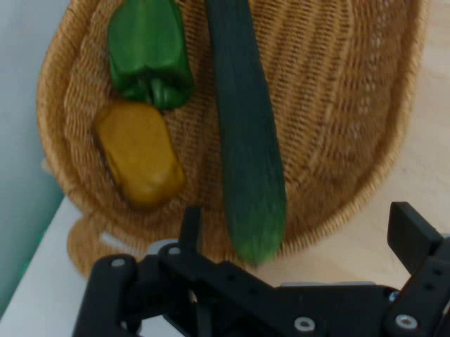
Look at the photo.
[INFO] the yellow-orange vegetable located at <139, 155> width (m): 0.048
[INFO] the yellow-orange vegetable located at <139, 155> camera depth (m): 0.306
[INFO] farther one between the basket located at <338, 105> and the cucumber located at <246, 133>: basket
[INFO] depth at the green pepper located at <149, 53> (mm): 321
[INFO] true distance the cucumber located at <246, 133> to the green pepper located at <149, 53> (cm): 10.6
